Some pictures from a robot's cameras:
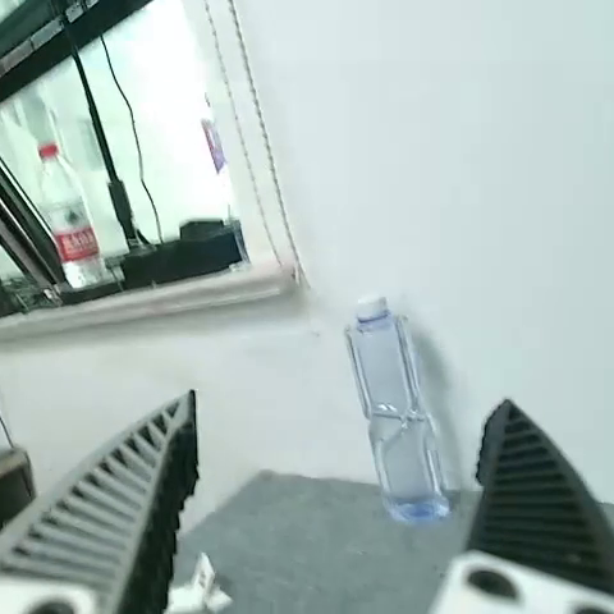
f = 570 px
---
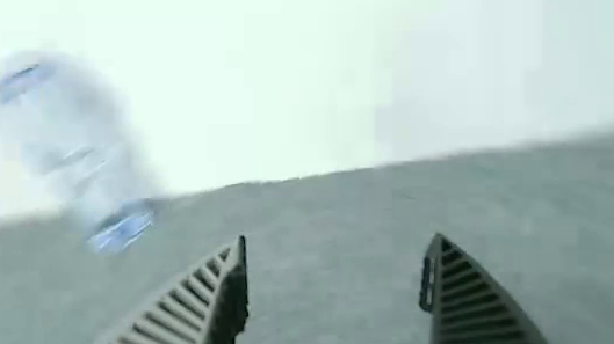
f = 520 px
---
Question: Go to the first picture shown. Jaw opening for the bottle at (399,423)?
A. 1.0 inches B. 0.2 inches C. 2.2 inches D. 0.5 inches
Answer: C. 2.2 inches

